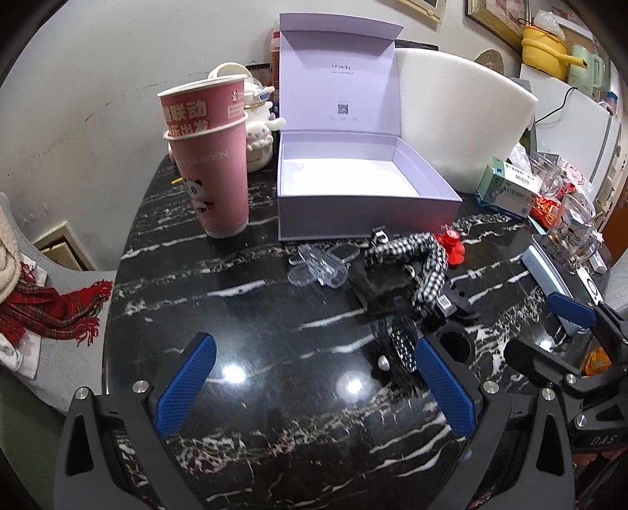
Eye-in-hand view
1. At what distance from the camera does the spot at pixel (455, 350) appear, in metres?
About 0.169 metres
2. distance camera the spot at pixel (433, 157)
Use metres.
About 0.369 metres
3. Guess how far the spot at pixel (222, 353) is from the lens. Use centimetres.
About 17.8 centimetres
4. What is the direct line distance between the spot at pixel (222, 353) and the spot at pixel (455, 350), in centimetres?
About 19.8 centimetres
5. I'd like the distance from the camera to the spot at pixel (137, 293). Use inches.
About 8.4 inches
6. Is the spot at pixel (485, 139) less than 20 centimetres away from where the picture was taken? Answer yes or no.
No
